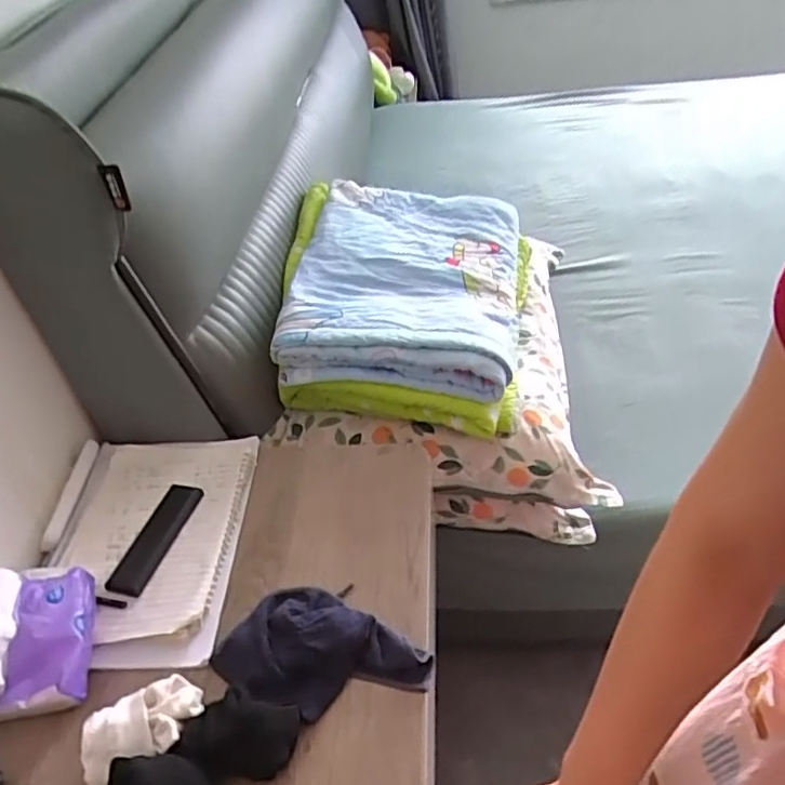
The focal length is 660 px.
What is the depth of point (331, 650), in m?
0.605
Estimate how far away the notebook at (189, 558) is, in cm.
74.7
